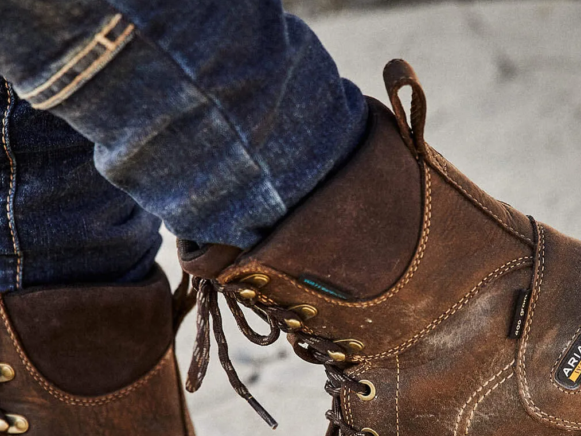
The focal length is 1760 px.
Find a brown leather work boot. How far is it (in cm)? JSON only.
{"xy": [448, 409], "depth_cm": 89.0}
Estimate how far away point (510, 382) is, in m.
0.891
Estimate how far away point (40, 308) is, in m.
0.932
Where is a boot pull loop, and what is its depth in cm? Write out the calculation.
Pixel: (418, 102)
Opposite edges: (395, 59), (422, 158)
Span in the image = sqrt((422 - 395)**2 + (158 - 59)**2) = 103 px
Physical span ~ 4.9 cm
Depth = focal length * physical span / span in the image = 1760 * 4.9 / 103 = 83.7 cm
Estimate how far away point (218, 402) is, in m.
1.308
